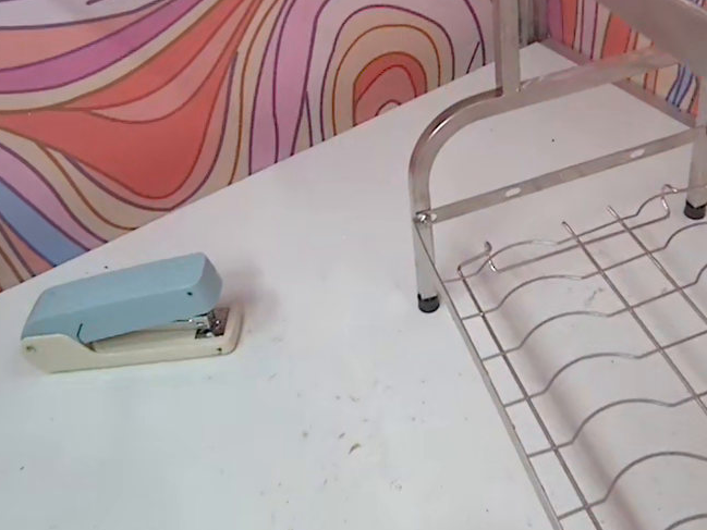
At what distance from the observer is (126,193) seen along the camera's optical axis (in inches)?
28.64

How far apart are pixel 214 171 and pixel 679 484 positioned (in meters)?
0.516

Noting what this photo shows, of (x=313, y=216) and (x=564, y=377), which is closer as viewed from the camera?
(x=564, y=377)

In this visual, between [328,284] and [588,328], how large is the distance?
201 millimetres

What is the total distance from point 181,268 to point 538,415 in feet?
0.855

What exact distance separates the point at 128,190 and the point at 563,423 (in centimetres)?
46.7

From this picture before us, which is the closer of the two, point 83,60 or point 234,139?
point 83,60

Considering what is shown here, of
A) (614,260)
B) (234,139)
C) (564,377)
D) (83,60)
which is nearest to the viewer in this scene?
(564,377)

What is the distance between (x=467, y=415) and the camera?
1.584 feet

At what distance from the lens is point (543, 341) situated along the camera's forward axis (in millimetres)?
511

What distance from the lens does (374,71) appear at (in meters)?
0.787

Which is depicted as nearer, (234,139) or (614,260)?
(614,260)

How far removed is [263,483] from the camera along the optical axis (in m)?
0.476

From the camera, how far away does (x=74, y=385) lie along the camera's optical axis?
22.10 inches

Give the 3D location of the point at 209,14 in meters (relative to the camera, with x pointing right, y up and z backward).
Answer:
(-0.133, 0.220, -0.668)

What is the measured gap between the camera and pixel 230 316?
0.566 metres

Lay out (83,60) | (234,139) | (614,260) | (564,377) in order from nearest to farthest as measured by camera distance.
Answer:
(564,377), (614,260), (83,60), (234,139)

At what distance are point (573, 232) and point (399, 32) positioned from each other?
1.037ft

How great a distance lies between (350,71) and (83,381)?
15.51 inches

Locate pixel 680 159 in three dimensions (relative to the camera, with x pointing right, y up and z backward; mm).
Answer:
(288, 88, -619)

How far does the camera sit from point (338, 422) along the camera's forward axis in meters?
0.498

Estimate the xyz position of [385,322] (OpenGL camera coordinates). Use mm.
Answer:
(24, -37, -549)

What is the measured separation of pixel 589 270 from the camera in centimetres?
54.7
